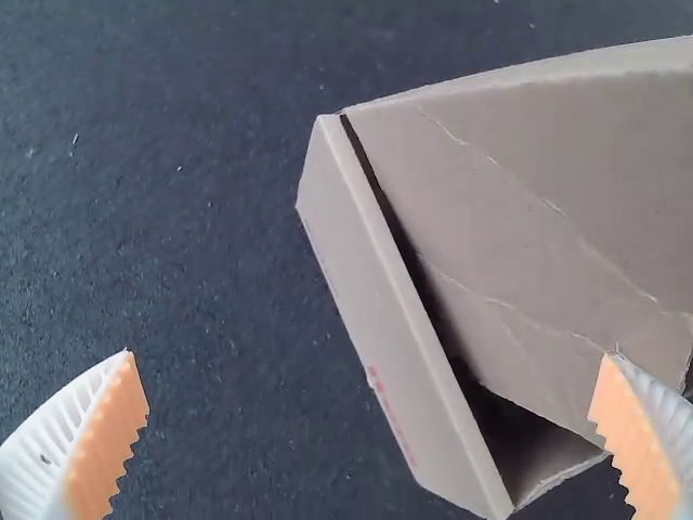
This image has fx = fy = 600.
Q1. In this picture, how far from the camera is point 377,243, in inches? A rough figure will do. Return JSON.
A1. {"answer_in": 6}

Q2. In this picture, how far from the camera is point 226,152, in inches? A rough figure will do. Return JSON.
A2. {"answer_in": 10}

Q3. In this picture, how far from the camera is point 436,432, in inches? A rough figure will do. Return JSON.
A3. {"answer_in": 7}

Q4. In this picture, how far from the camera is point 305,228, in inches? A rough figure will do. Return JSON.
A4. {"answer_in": 10}

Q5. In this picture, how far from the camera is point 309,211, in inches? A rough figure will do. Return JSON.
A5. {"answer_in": 9}

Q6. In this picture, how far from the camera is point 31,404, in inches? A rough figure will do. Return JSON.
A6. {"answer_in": 8}

